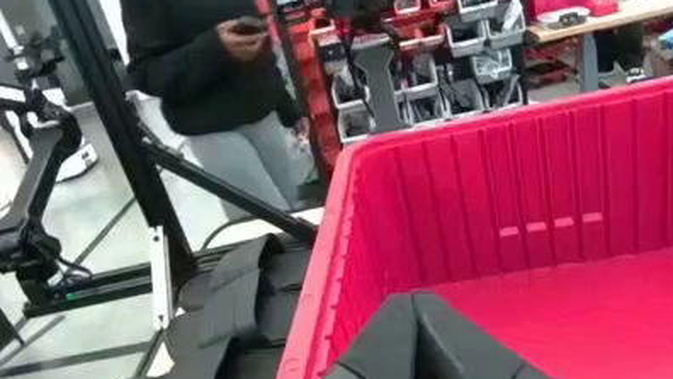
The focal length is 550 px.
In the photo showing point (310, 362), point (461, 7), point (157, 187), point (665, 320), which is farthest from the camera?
point (461, 7)

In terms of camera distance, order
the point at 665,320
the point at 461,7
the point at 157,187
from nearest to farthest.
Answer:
the point at 665,320, the point at 157,187, the point at 461,7

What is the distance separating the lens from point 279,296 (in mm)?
701

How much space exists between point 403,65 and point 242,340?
1.936 meters

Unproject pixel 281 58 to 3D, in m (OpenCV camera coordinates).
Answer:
(-0.275, -0.652, 2.805)

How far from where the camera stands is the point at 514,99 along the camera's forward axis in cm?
240.6

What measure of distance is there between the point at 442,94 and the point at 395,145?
1.888 metres

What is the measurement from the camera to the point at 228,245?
898 millimetres

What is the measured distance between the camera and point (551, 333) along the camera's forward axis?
21.13 inches

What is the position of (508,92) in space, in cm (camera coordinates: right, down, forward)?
(75.0, -41.9, 238.6)

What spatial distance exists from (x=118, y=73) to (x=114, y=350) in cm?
193.6

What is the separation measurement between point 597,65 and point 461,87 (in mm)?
722

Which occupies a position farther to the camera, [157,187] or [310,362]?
[157,187]

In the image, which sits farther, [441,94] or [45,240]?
[441,94]

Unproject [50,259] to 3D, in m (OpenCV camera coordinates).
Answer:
(-0.458, 0.112, 0.882)

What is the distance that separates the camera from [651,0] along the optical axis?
229.9 cm

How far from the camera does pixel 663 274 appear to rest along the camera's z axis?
0.571 meters

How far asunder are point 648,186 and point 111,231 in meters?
3.490

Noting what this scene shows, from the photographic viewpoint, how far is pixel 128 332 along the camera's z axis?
2478 mm

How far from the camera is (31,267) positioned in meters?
0.868

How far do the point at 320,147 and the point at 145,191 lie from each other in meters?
2.210

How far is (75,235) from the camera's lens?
3.667 meters

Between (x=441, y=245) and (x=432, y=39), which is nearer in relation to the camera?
(x=441, y=245)
